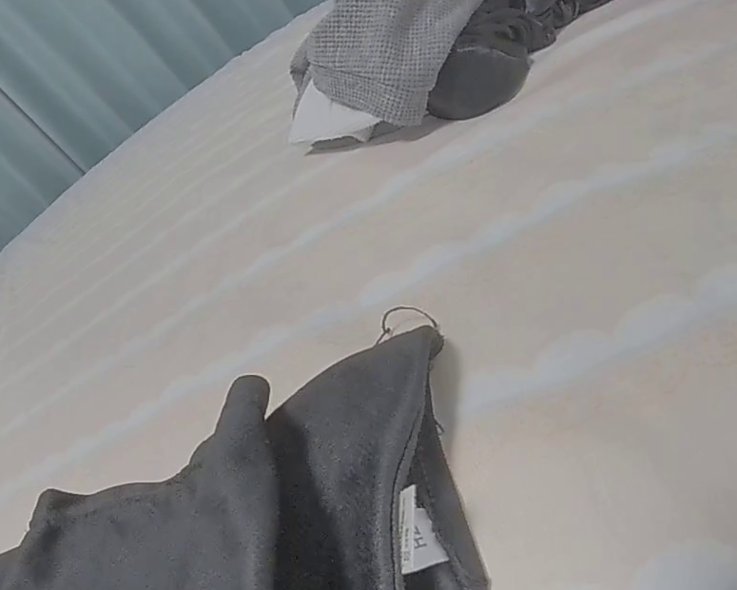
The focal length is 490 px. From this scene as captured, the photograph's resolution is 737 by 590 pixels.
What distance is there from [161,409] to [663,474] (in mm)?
221

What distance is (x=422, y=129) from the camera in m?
0.327

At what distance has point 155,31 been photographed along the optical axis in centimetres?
133.8

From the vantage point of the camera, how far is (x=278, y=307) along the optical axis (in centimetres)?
25.4

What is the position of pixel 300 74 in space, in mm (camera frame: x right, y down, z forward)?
(-56, -207, 465)

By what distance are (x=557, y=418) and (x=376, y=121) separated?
229mm

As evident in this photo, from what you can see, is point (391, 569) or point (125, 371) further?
point (125, 371)

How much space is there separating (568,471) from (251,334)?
0.547ft

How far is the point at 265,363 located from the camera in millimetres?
225

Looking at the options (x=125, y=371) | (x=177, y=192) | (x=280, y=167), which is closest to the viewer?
(x=125, y=371)

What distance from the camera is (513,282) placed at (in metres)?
0.195

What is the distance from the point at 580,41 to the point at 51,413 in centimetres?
45.0

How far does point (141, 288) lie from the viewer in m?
0.373

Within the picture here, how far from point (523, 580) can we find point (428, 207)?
0.183m

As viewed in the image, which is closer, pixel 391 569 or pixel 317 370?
pixel 391 569

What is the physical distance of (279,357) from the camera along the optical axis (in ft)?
0.736

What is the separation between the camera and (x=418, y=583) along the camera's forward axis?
0.107 m

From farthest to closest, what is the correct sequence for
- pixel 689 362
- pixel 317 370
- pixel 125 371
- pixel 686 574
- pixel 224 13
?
pixel 224 13 → pixel 125 371 → pixel 317 370 → pixel 689 362 → pixel 686 574

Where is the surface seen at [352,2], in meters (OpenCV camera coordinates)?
(-0.003, -0.174, 0.291)

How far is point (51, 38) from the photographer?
4.166 feet

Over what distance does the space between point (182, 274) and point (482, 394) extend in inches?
10.12

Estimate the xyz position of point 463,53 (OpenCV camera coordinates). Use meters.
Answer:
(0.058, -0.141, 0.295)

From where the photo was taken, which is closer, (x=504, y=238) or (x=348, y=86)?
(x=504, y=238)
